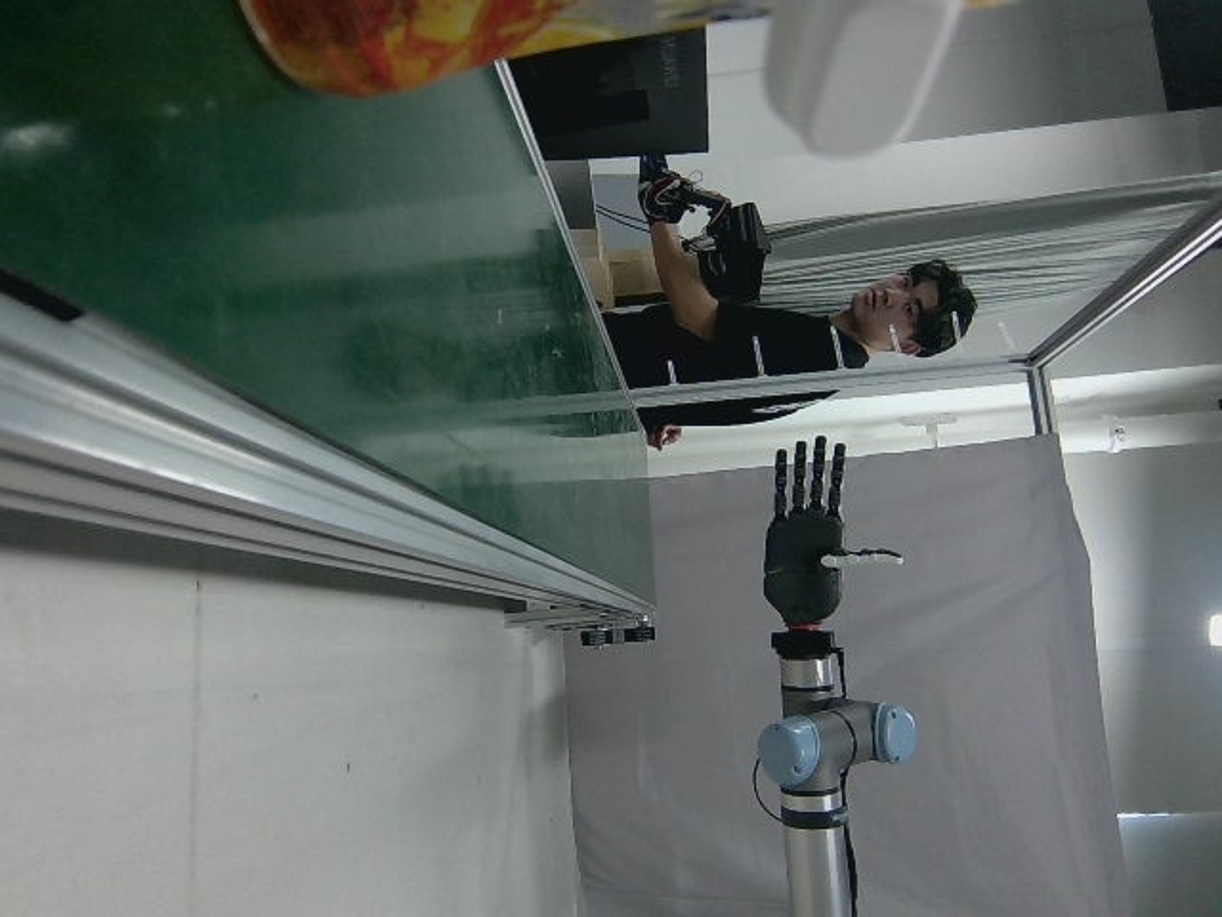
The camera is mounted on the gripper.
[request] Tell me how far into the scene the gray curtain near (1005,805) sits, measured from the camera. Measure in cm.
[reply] 150.6
